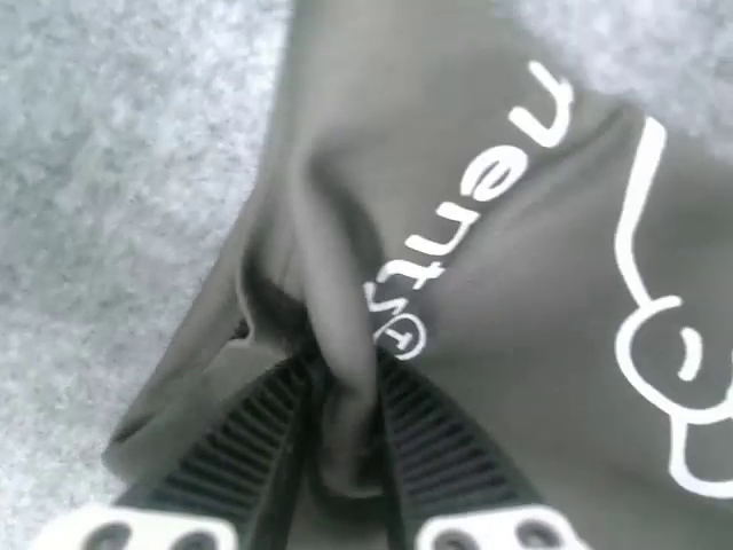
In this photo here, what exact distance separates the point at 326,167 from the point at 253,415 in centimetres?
5.1

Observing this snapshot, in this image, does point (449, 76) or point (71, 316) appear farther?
point (71, 316)

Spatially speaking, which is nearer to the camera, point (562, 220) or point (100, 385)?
point (562, 220)

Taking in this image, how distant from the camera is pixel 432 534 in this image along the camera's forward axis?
74 mm

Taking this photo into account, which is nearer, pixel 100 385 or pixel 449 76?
pixel 449 76

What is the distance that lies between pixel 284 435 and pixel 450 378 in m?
0.041

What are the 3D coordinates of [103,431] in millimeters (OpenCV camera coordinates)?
(-69, 39, 130)

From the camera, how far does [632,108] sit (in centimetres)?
10.3

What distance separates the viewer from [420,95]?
0.341ft

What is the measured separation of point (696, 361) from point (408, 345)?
6.3 cm

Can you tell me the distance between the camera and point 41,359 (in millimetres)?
127

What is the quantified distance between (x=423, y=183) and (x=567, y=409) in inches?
2.40

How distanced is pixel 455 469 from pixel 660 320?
0.191ft

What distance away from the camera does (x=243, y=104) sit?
110 millimetres

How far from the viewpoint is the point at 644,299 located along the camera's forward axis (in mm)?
111

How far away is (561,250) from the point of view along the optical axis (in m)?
0.109

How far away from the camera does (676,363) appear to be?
4.51 inches

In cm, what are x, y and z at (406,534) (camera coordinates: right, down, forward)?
(0.4, 3.9, 7.8)

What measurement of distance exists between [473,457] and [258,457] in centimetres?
3.8

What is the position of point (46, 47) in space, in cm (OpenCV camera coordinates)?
(-7.2, -4.9, 11.1)

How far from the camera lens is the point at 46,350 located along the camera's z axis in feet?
0.416
